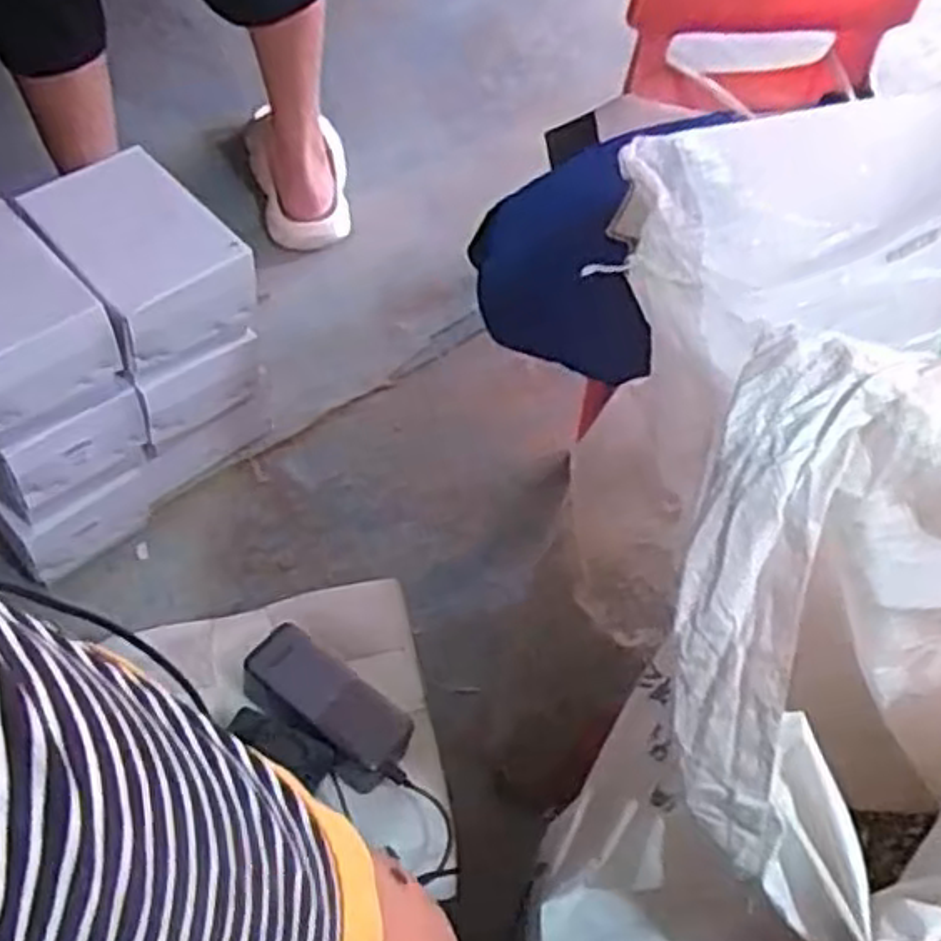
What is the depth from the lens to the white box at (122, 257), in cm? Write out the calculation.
Edge pixels: (90, 167), (212, 340)
Actual size parallel to the image plane: about 18.9 cm
Size in pixels = sqrt((212 - 90)^2 + (340 - 167)^2) = 212 px
Focal length: about 980 px
Depth = focal length * actual size / size in pixels = 980 * 18.9 / 212 = 87.4 cm
